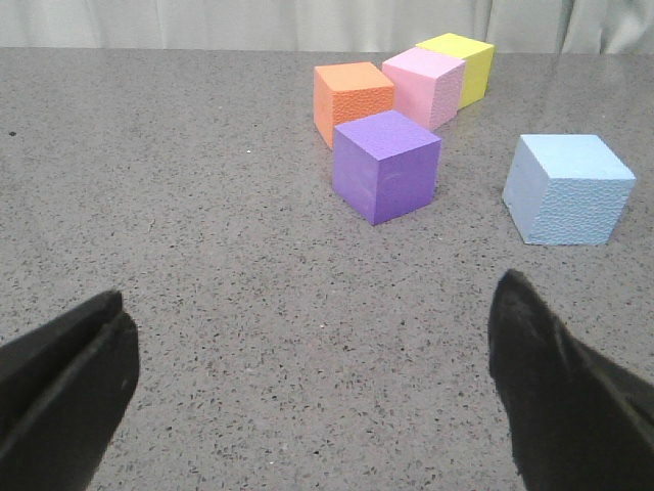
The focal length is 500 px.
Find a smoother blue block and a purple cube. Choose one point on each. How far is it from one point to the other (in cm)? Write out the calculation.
Smoother blue block: pixel (568, 186), depth ≈ 34.1 cm
Purple cube: pixel (386, 155), depth ≈ 35.5 cm
Gap across the image ≈ 12.3 cm
Depth gap = 35.5 - 34.1 = 1.4 cm
Straight-line distance = √(gap across the image² + depth gap²) = √(12.3² + 1.4²) = 12.4 cm
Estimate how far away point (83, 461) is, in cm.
8.0
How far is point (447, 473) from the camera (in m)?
0.238
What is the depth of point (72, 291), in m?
0.328
